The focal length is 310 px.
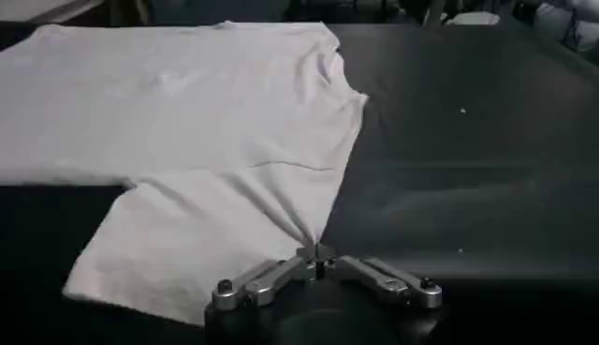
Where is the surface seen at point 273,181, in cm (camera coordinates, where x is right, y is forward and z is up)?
(-2.7, 29.3, -0.5)

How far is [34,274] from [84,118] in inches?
8.75

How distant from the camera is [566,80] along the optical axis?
17.95 inches

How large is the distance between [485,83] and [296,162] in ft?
1.09

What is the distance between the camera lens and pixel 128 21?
1170mm

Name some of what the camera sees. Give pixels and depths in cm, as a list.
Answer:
- T-shirt [206, 122]: 37.7 cm

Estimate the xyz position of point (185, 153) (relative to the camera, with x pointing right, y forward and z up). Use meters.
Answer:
(-0.126, 0.331, 0.025)

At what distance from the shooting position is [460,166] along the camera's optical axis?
1.044 feet

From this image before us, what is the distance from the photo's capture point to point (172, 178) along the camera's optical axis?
293 mm

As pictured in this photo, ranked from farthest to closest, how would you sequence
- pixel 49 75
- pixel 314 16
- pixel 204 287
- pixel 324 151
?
pixel 314 16
pixel 49 75
pixel 324 151
pixel 204 287

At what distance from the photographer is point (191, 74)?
1.554ft

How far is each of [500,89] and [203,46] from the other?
49.8 centimetres

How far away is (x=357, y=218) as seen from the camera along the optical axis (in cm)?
26.8

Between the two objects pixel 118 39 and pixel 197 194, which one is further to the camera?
pixel 118 39

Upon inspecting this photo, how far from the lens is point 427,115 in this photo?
15.30 inches

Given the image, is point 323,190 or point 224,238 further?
point 323,190

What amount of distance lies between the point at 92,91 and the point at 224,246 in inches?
14.45

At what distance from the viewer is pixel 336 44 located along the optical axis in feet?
1.84
